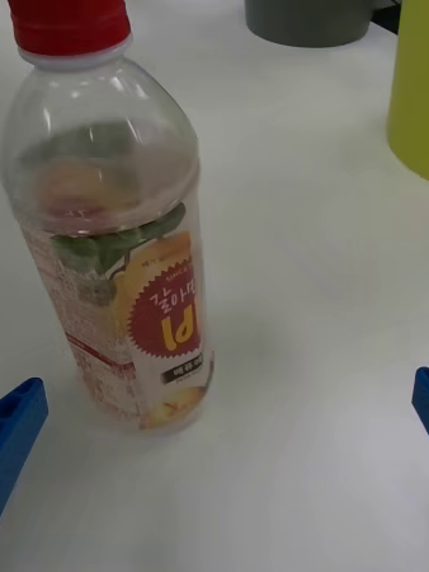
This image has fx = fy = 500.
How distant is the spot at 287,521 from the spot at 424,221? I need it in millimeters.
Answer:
234
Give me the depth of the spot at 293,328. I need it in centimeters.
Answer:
30.1
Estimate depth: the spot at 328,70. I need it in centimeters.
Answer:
52.3
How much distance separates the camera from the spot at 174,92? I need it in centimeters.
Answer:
49.9
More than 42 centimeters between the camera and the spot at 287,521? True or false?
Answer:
False.
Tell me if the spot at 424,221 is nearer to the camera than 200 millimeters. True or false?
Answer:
False.
